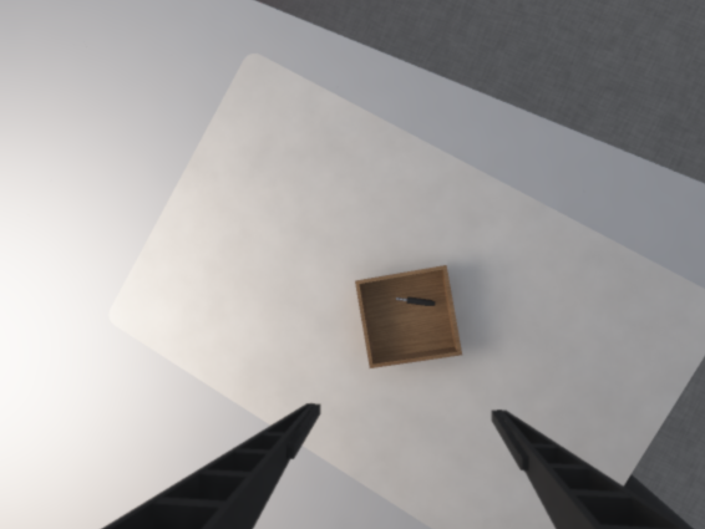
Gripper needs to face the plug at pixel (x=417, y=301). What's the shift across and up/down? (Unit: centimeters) Translate 1.6 cm to the right and 1.8 cm up.
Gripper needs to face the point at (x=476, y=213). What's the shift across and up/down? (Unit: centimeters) Translate 8.8 cm to the right and 12.5 cm up.
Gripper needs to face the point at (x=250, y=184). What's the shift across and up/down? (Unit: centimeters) Translate 20.0 cm to the left and 16.8 cm up.
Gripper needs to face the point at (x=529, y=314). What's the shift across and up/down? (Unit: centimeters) Translate 15.1 cm to the right and 0.3 cm up.
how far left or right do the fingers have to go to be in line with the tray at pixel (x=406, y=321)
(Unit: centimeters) About 0.3 cm to the right.
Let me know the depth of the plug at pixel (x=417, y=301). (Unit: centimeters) I'd say 34.8 cm.
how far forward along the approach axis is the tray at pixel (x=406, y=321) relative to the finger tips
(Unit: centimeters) 24.7 cm along the approach axis.
